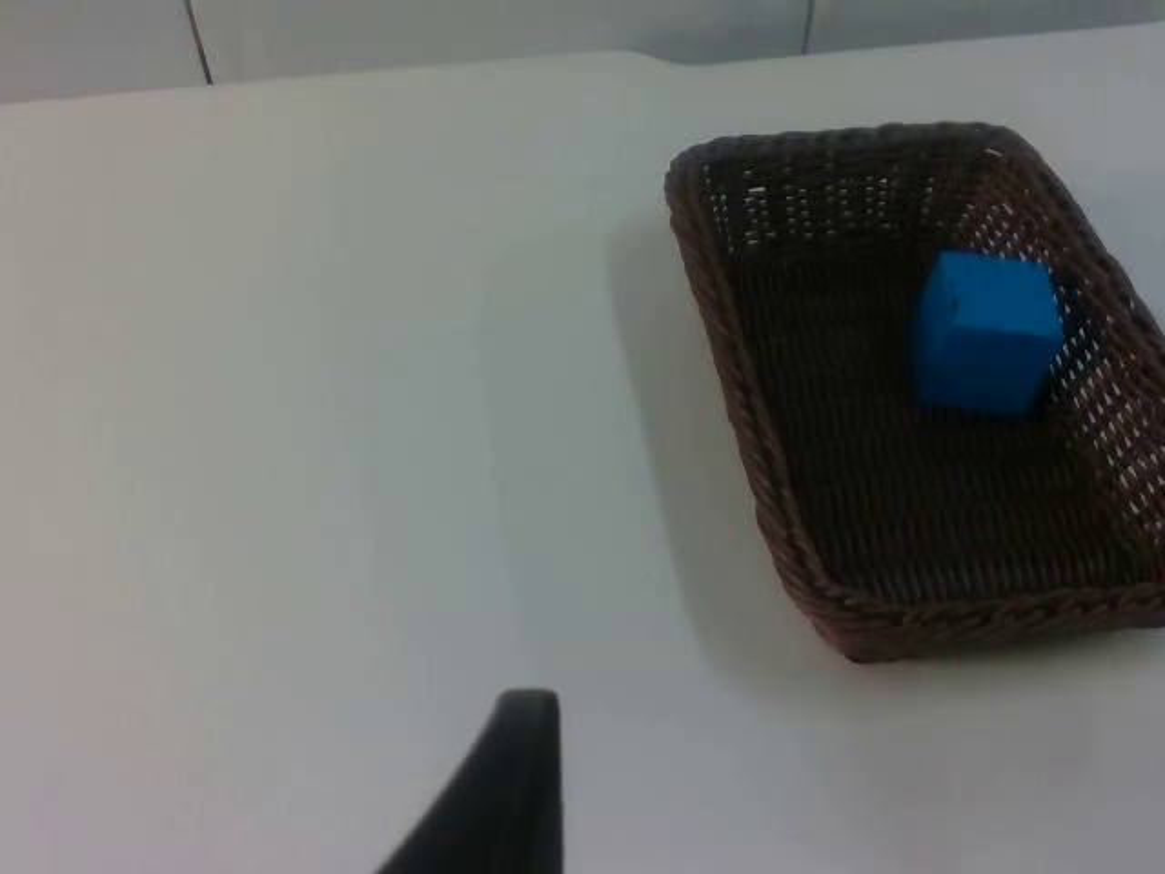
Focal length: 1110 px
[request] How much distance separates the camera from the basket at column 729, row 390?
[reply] About 456mm.
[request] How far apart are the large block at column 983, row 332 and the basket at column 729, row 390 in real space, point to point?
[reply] The distance is about 120mm.
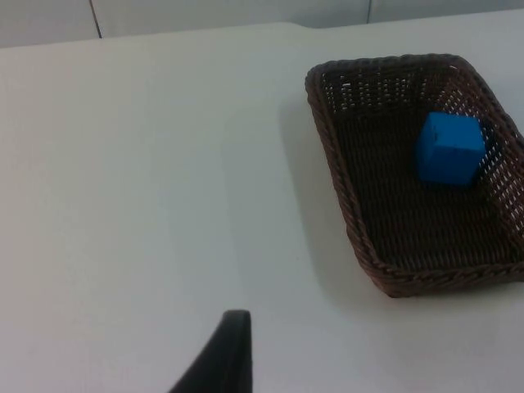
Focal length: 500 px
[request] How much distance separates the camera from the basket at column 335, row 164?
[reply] About 458mm.
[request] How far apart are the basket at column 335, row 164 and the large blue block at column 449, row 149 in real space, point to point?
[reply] The distance is about 116mm.
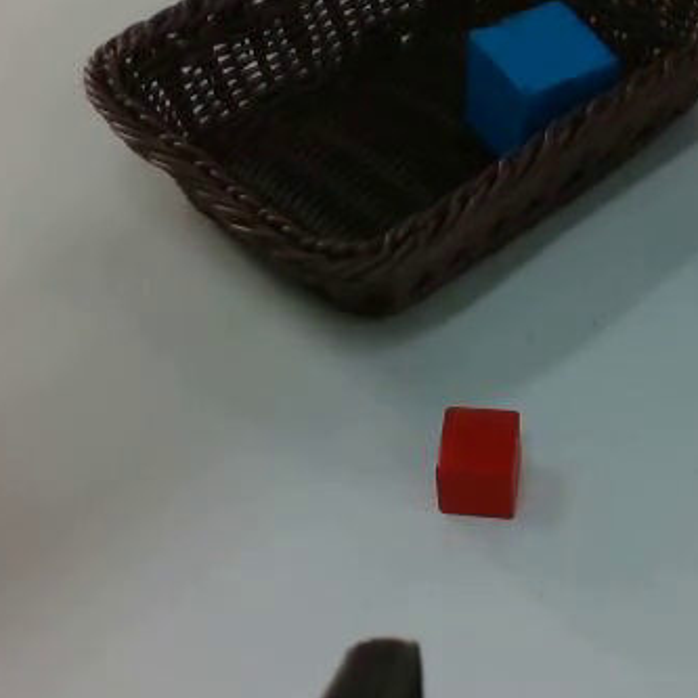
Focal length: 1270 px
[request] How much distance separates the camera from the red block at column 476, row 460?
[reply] About 461mm.
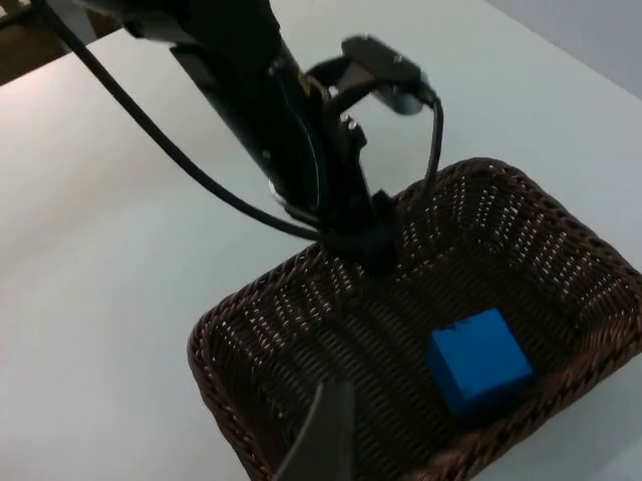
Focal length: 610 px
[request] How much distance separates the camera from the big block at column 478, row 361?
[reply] About 408mm.
